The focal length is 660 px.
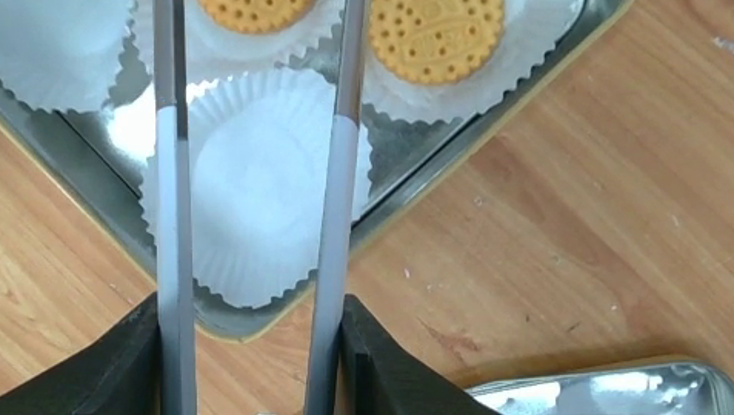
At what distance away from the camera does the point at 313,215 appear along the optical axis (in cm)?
25.7

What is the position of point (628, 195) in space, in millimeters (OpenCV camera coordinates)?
(99, -4, 268)

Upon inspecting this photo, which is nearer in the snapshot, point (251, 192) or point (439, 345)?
point (251, 192)

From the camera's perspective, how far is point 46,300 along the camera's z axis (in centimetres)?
27.7

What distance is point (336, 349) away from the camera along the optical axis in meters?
0.126

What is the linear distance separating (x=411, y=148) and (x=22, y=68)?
0.485 ft

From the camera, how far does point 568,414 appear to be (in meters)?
0.283

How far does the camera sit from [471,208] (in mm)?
269

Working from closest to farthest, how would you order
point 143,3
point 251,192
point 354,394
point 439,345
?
point 354,394, point 143,3, point 251,192, point 439,345

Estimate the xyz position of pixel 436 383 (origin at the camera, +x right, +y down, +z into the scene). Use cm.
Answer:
(0.9, 2.5, 9.5)

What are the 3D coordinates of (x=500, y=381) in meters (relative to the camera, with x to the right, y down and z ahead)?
(0.054, 0.072, 0.281)

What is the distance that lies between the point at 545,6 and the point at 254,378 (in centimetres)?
18.7

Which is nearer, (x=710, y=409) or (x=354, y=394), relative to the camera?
(x=354, y=394)

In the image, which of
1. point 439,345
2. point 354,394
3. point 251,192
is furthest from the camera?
point 439,345

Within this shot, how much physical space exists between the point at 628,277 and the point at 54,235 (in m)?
0.238

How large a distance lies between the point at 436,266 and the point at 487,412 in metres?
0.190

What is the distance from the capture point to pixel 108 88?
9.42 inches

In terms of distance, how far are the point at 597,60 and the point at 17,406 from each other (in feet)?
0.773

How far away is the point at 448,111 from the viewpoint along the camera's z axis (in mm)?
247

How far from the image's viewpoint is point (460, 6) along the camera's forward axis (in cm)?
23.9

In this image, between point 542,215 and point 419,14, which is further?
point 542,215

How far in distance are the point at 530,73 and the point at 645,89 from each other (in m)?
0.054

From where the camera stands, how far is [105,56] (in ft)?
0.787
